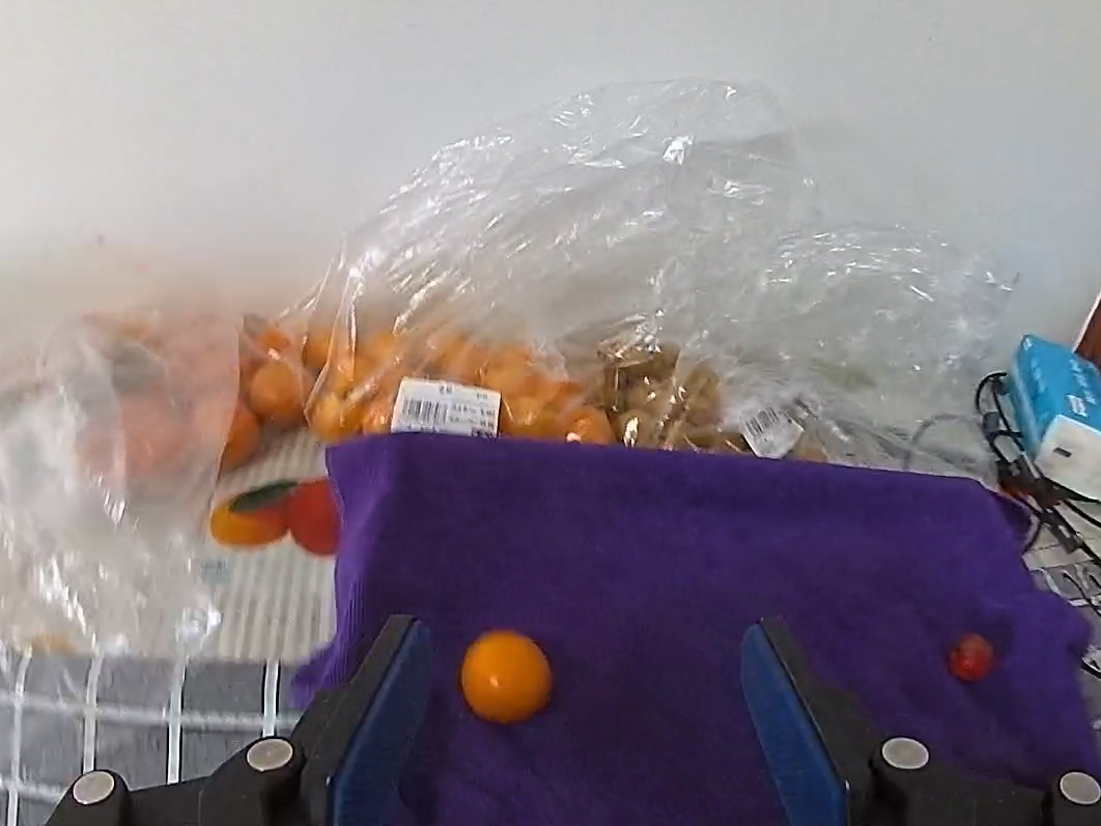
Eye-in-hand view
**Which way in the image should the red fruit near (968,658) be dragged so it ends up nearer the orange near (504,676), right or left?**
Left.

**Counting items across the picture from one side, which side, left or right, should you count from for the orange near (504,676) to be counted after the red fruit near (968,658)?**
Right.

